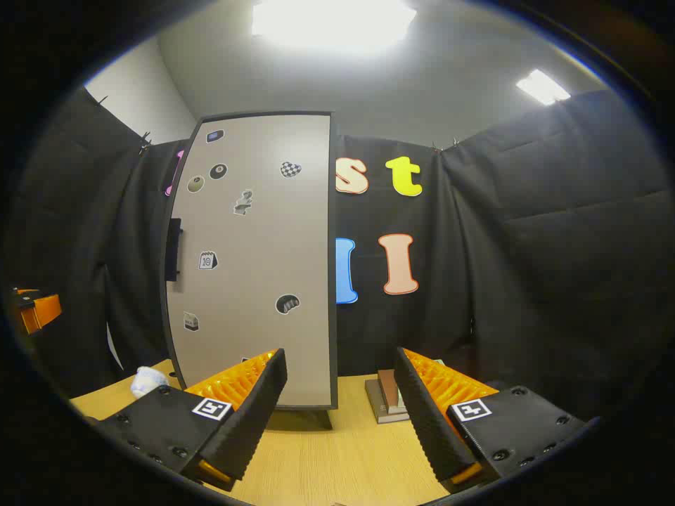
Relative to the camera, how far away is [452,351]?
80.6cm

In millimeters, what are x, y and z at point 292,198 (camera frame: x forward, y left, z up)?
(441, 93, 127)

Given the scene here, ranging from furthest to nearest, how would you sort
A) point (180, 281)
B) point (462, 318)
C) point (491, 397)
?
1. point (462, 318)
2. point (180, 281)
3. point (491, 397)

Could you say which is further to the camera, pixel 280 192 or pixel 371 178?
pixel 371 178

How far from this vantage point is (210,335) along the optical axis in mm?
390

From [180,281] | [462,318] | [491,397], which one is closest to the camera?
[491,397]

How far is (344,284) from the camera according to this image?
34.52 inches

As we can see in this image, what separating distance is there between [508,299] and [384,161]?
926 millimetres

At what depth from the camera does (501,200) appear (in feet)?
2.319

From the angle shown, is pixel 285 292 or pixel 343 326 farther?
pixel 343 326

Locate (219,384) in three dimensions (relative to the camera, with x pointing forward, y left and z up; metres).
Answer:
(0.086, 0.063, -0.077)

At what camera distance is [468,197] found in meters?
0.853

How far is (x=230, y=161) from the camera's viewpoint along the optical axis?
44.0 cm

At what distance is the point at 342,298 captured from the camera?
86.6 centimetres

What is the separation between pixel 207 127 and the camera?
1.470 feet

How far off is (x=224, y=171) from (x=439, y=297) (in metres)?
0.928

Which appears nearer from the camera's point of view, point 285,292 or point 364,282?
point 285,292

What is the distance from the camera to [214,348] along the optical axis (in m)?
0.387

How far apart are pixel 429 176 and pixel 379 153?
0.295 metres

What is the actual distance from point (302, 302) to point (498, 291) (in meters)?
0.748

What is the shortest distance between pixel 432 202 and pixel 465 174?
23.1 centimetres

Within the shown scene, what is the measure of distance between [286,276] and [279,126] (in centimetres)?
41.4

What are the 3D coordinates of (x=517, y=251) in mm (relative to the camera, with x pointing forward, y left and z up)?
(645, -680, 10)
